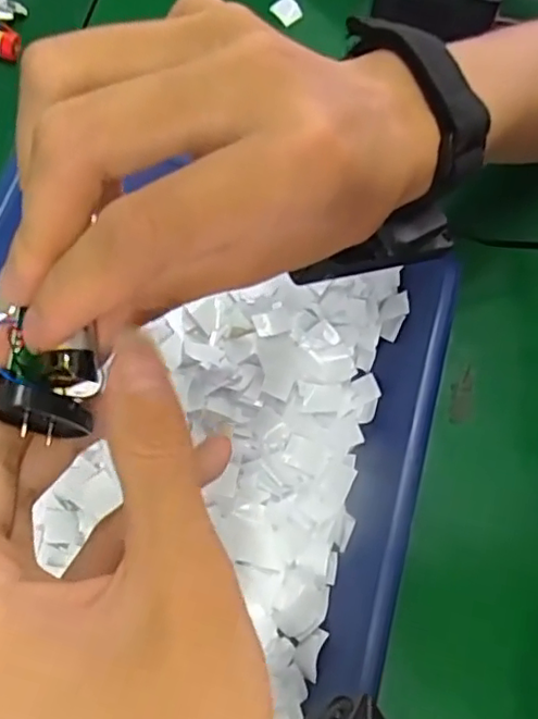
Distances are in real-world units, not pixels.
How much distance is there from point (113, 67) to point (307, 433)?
0.22 m

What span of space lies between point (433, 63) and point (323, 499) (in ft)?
0.66

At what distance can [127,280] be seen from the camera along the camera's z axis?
0.14 meters

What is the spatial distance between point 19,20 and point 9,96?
2.36 inches

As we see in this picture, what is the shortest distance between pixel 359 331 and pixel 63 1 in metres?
0.31

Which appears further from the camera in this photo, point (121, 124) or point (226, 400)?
point (226, 400)

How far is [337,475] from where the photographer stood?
32.5cm

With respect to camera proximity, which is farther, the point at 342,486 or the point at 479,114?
the point at 342,486

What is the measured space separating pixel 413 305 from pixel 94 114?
234 mm

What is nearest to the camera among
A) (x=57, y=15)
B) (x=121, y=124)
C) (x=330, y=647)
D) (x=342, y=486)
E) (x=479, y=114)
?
(x=121, y=124)

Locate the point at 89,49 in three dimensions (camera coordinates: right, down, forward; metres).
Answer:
(-0.041, -0.071, 0.146)

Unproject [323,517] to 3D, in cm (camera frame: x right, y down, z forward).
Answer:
(2.6, 7.8, 31.8)

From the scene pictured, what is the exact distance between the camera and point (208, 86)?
14.4 centimetres

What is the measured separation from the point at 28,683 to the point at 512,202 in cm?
30.8

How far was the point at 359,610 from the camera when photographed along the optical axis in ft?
0.95

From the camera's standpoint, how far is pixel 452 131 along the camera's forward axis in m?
0.21

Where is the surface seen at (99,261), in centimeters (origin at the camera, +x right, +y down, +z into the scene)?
(-3.8, -2.2, 14.1)

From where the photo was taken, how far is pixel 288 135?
0.14 meters

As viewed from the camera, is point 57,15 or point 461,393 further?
point 57,15

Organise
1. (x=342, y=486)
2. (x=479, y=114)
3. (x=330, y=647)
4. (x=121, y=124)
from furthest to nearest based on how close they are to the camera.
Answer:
(x=342, y=486)
(x=330, y=647)
(x=479, y=114)
(x=121, y=124)

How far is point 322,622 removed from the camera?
0.987ft

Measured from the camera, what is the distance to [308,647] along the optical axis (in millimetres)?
294

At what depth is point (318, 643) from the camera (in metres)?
0.29
